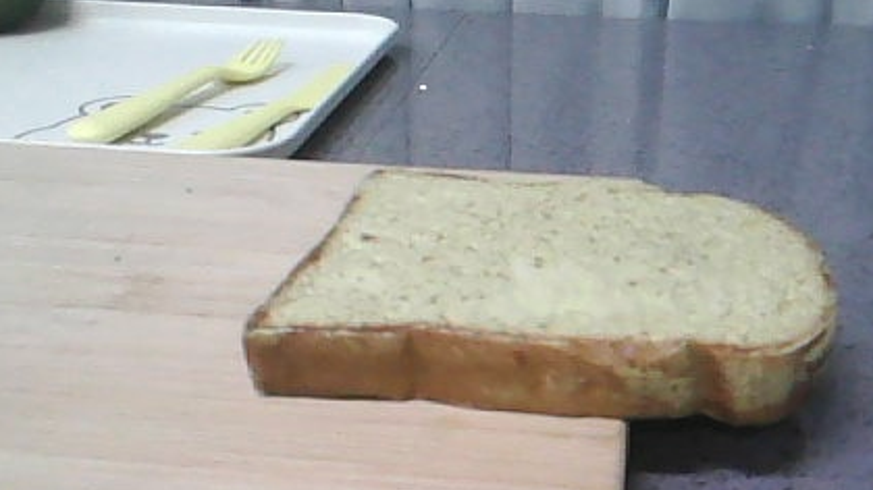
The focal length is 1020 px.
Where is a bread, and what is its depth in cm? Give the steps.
Pixel: (576, 295)
Edges: (287, 277), (835, 313)
Apparent span = √((835 - 287)² + (313 - 277)²) = 549 px
Physical span ≈ 14.2 cm
Depth = focal length · physical span / apparent span = 1020 · 14.2 / 549 = 26.4 cm
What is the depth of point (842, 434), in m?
0.272
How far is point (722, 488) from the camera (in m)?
0.250
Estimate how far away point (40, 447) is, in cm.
23.0
